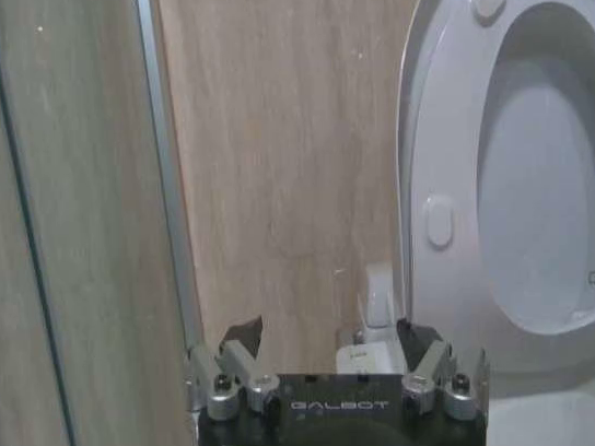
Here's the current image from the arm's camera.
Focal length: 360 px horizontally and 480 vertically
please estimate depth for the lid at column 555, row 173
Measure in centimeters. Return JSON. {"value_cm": 47.5}
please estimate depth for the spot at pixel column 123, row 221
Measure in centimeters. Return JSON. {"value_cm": 71.2}
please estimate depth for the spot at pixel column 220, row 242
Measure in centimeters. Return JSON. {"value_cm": 79.0}
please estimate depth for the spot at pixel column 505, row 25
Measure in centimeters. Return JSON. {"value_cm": 47.6}
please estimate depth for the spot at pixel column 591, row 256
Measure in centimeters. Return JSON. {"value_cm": 45.1}
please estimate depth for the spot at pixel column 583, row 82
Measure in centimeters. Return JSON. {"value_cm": 45.1}
